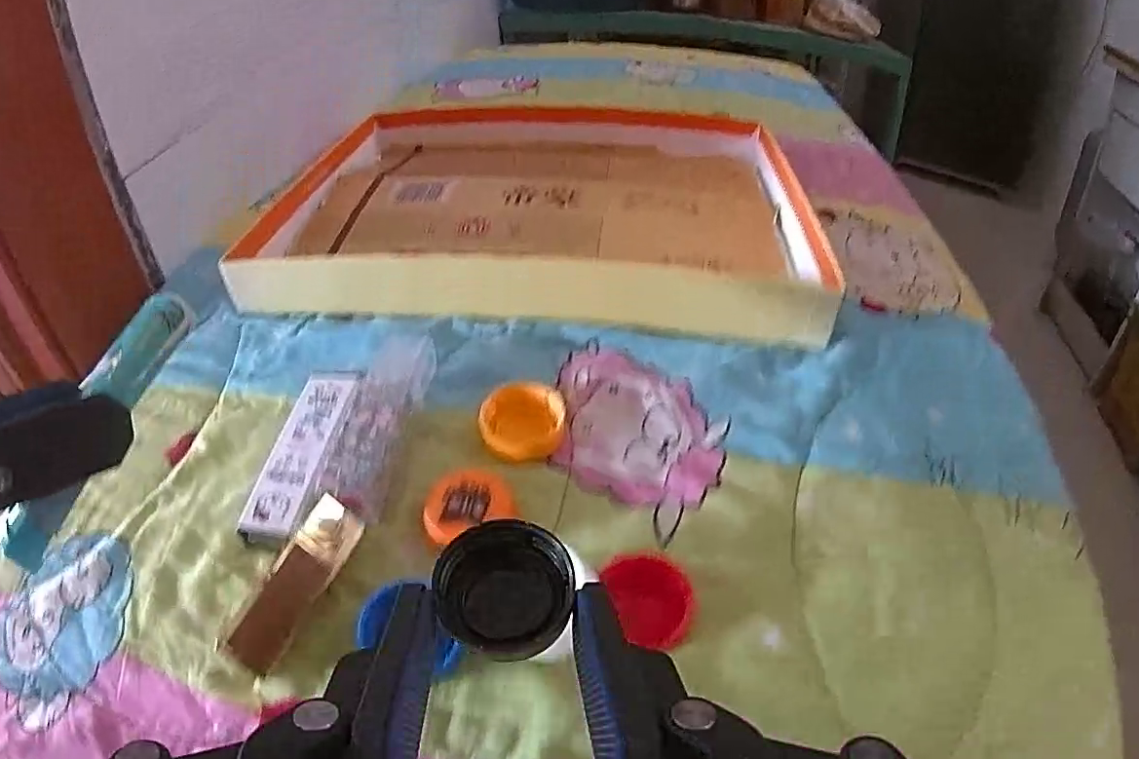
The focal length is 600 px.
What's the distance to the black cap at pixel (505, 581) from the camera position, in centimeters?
12.3

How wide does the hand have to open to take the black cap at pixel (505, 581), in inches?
1.1

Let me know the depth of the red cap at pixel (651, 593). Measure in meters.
0.172

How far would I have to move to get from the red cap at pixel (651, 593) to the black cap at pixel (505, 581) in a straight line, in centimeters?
6.8

